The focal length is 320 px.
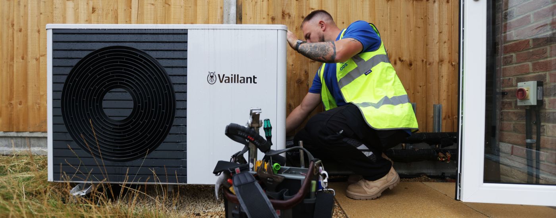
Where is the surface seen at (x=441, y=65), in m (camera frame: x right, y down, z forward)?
(1.15, -0.30, 2.26)

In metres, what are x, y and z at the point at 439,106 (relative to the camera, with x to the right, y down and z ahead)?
(1.13, -0.02, 2.24)

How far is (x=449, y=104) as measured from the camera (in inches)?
89.7

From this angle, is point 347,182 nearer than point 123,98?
No

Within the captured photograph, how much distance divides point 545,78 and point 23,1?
10.6 feet

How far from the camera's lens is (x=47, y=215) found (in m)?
1.20

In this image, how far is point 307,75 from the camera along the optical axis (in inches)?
87.7

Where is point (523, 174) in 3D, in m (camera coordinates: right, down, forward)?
(1.20, 0.32, 1.56)

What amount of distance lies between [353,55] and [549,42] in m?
0.92

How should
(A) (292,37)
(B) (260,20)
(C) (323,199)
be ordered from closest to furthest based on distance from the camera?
(C) (323,199), (A) (292,37), (B) (260,20)

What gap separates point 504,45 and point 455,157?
2.80ft

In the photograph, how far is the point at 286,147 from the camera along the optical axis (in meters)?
2.10

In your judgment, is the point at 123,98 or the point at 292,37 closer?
the point at 123,98

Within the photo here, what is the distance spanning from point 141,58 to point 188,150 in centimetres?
49

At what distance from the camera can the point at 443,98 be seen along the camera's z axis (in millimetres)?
2273

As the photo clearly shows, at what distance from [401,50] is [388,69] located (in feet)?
1.89

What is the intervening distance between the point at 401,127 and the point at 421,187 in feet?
1.83

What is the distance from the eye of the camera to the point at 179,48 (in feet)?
5.03

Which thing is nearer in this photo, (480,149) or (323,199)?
(323,199)

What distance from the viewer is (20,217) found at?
1112mm

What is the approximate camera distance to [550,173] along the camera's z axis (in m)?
1.54

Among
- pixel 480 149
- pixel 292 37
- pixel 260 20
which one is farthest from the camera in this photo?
pixel 260 20

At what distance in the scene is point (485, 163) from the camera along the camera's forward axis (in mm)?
1513
